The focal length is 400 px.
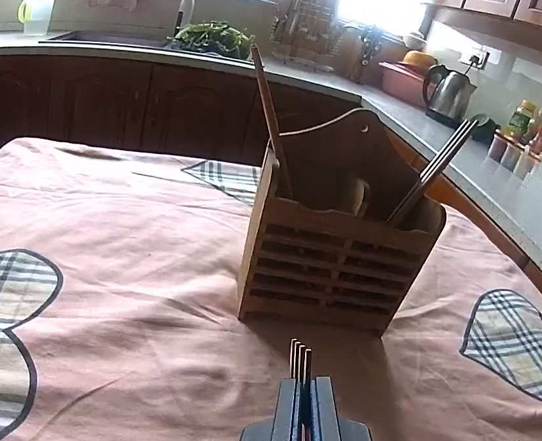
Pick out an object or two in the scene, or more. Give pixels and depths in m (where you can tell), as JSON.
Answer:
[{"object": "wooden slatted utensil holder", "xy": [343, 263], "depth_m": 0.320}, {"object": "metal fork", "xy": [301, 361]}]

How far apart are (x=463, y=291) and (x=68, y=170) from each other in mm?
540

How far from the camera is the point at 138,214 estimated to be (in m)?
0.433

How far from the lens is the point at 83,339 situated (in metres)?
0.266

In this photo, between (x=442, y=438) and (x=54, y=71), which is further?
(x=54, y=71)

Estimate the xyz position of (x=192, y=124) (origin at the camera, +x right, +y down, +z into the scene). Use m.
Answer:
(-0.268, -0.329, 1.337)

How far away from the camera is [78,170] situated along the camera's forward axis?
49.5 centimetres

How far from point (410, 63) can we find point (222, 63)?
0.934 metres

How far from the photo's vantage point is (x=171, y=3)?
5.089 ft

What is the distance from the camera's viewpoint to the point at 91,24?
1526 millimetres

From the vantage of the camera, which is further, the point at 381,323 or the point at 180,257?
the point at 180,257

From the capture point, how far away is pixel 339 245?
1.018ft

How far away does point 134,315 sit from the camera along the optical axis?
0.990 feet

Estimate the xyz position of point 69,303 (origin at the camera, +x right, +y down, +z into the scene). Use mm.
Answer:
(-165, 61, 295)

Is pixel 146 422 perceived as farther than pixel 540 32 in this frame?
No

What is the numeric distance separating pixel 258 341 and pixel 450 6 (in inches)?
60.80

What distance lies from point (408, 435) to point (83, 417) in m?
0.234

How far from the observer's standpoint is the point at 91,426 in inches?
8.27
